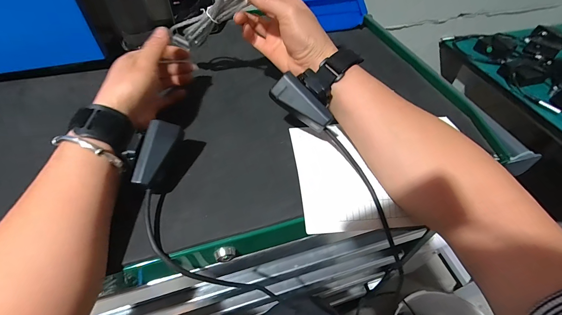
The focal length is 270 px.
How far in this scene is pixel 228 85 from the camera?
0.42 m

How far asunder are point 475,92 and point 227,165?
0.74 metres

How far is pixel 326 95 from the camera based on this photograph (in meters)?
0.29

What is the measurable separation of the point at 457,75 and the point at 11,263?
3.211 ft

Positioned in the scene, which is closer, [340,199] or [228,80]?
[340,199]

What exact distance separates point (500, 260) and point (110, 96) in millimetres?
361

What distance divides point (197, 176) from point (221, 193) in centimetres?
3.7

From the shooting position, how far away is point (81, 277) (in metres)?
0.20

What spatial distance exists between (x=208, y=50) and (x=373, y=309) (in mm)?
959

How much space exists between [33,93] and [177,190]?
12.26 inches

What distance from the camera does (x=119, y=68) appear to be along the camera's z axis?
0.891 ft

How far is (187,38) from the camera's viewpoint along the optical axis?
37.5 cm

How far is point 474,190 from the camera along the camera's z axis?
23.3 centimetres

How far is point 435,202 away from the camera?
0.25 meters

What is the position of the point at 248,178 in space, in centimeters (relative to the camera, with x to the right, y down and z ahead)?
(-3.6, 2.3, 30.4)

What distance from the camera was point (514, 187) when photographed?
9.09 inches

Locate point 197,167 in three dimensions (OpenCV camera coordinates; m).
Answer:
(-0.095, 0.012, 0.311)

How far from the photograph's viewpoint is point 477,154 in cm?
24.6

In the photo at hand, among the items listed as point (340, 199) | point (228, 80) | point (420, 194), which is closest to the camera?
point (420, 194)

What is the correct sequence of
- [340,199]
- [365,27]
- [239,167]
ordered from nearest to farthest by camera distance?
[340,199]
[239,167]
[365,27]

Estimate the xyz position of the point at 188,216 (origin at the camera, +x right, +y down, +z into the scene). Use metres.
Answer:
(-0.091, 0.058, 0.269)

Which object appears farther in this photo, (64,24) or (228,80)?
(64,24)
